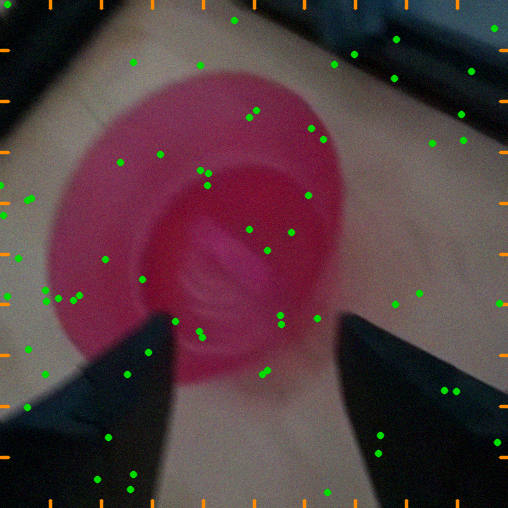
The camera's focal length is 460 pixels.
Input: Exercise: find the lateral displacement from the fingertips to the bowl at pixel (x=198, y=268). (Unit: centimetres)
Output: 1.6 centimeters left
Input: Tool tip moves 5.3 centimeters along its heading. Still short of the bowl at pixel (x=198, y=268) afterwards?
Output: yes
